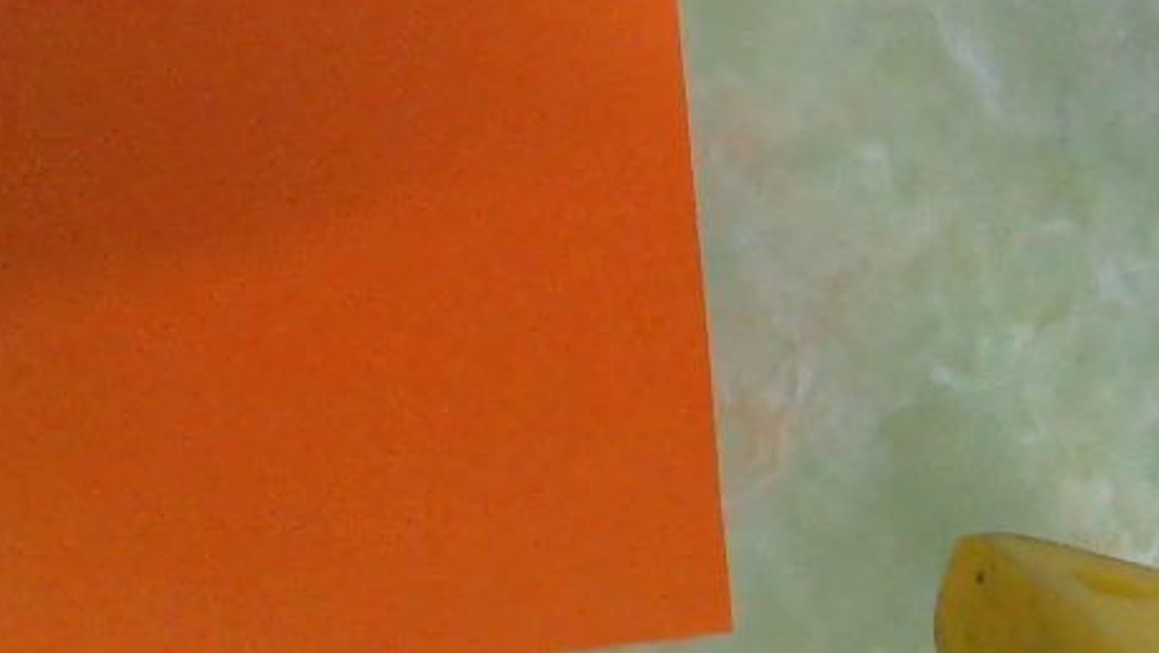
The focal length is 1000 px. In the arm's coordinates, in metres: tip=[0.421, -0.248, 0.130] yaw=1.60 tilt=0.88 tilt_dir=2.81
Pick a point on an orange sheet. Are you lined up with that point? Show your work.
Orange sheet: pixel (236, 261)
Spot straight below the gripper: (238, 514)
Error right in the picture: about -0.005 m
Error up in the picture: about 0.049 m
Picture right, in the arm's axes = (cos(yaw), sin(yaw)) = (cos(1.60), sin(1.60)) = (-0.029, 1.000)
Picture up, in the arm's axes = (-sin(yaw), cos(yaw)) = (-1.000, -0.029)
Move = error right * picture right + error up * picture up = -0.005 * (-0.029, 1.000) + 0.049 * (-1.000, -0.029) = (-0.049, -0.006) m
New position = tip + move = (0.421, -0.248) + (-0.049, -0.006) = (0.372, -0.254) m
Length of the move = sqrt((-0.049)^2 + (-0.006)^2) = 0.049 m
Lined up (within 0.02 m)? 0.049 >= 0.02, so no
